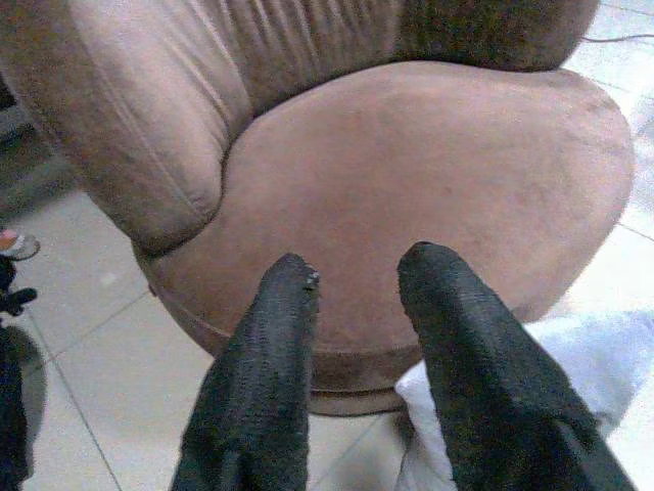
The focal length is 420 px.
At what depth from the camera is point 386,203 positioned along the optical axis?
1.785 feet

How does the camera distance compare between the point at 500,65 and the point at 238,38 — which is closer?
the point at 238,38

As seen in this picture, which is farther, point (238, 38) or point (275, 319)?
point (238, 38)

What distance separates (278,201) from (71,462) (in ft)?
2.205

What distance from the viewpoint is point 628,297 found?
92.0cm

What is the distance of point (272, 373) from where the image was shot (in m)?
0.063

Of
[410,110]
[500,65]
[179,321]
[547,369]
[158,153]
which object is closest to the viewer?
[547,369]

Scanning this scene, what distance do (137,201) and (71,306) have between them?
0.701 meters

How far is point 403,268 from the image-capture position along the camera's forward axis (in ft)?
0.332

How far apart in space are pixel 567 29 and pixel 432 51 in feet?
0.763

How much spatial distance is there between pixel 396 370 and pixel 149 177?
370 millimetres

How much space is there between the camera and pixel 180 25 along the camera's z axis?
1.883 ft

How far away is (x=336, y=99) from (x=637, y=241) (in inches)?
31.69

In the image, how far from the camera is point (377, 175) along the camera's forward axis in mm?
578

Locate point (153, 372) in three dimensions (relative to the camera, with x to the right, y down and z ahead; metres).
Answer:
(-0.378, 0.263, 0.893)

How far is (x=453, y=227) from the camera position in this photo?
1.691 ft

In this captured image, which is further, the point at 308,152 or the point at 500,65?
the point at 500,65

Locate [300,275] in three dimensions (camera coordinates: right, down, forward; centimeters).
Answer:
(-0.7, 0.6, 9.2)

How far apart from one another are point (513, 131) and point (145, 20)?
0.519m

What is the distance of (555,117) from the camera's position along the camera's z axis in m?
0.650

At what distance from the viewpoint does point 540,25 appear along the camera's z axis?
716 millimetres

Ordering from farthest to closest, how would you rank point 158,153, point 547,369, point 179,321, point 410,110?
point 410,110, point 179,321, point 158,153, point 547,369

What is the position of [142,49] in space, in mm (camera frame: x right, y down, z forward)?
(-222, -233, 491)
